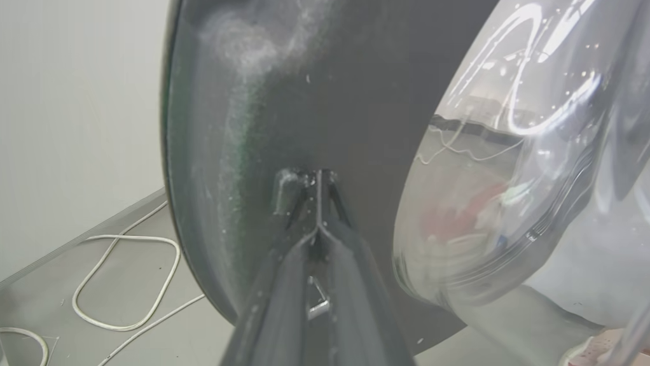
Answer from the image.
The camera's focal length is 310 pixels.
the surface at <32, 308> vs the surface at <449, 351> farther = surface at <32, 308>
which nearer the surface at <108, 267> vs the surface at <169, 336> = surface at <169, 336>
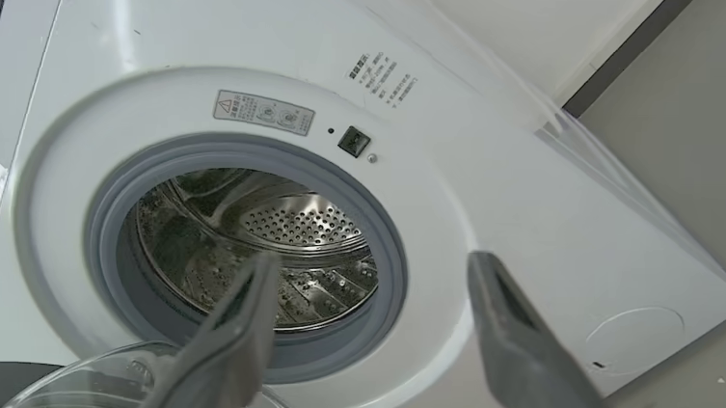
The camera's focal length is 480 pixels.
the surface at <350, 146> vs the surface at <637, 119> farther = surface at <637, 119>
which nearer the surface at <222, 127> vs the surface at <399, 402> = surface at <222, 127>
